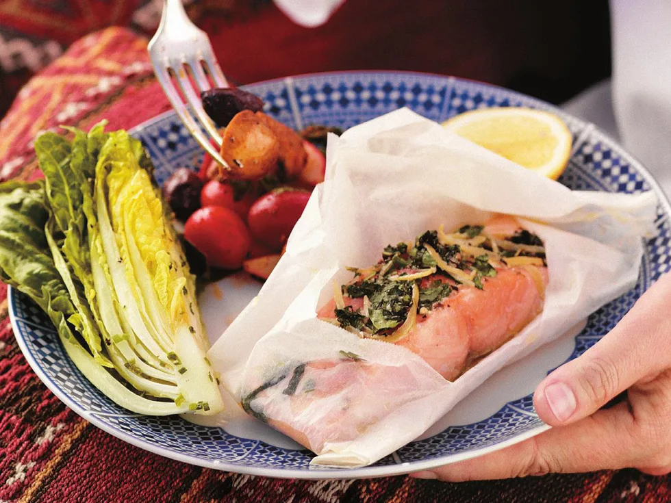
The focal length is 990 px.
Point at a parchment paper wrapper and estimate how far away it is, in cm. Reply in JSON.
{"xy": [398, 208], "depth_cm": 43.5}
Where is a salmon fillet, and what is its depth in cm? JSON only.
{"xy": [472, 309], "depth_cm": 39.0}
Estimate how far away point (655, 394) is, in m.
0.386
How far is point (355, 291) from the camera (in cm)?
38.9
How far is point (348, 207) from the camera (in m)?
0.417
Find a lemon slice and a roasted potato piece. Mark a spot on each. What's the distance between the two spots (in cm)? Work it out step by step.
Lemon slice: at (517, 137), depth ~ 47.9 cm
Roasted potato piece: at (250, 147), depth ~ 43.9 cm
Offset across the image ~ 12.7 cm
Depth offset = 47.9 - 43.9 = 4.0 cm
Total distance = sqrt(offset across the image**2 + depth offset**2) = sqrt(12.7**2 + 4.0**2) = 13.3 cm
